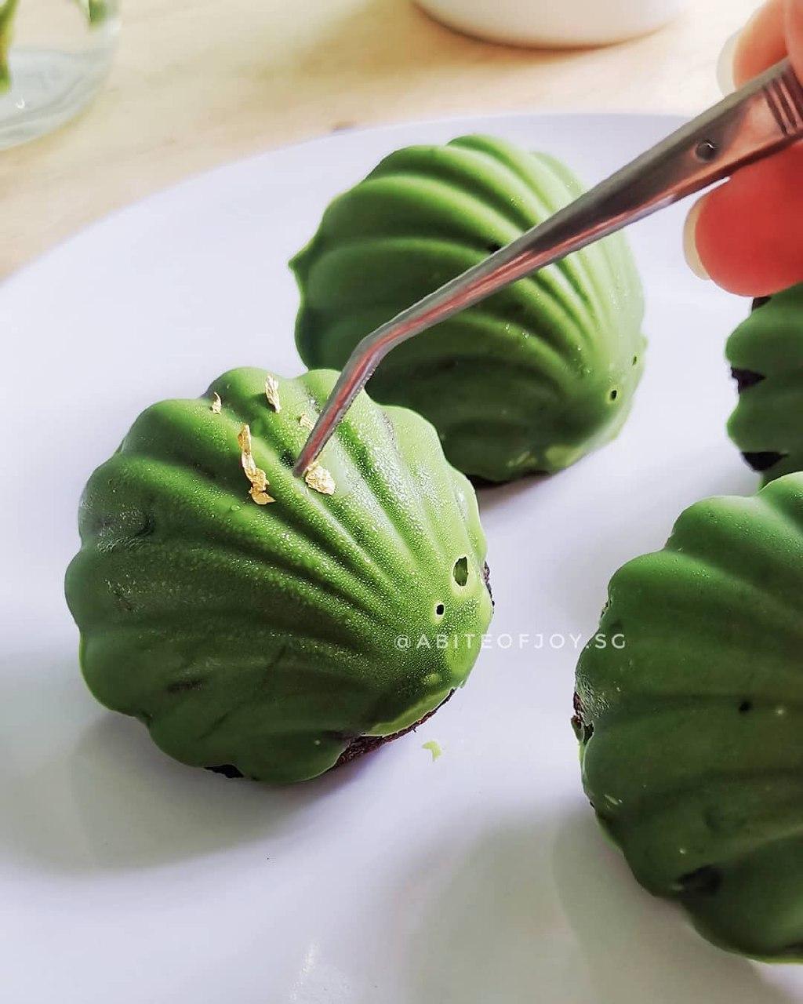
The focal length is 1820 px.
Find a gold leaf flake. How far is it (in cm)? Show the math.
Position in the image: (253, 469)
Opposite edges: (241, 429), (264, 504)
Span in pixels = √((264 - 241)² + (504 - 429)²) = 78 px
True span ≈ 1.0 cm
Distance = focal length · true span / span in pixels = 1820 · 1.0 / 78 = 23.3 cm
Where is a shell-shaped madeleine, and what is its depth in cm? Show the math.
Position in the image: (277, 577)
Opposite edges: (67, 590), (482, 565)
Span in pixels = √((482 - 67)² + (590 - 565)²) = 416 px
True span ≈ 5.4 cm
Distance = focal length · true span / span in pixels = 1820 · 5.4 / 416 = 23.6 cm
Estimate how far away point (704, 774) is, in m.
0.217
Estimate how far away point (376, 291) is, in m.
0.276
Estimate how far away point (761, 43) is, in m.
0.251
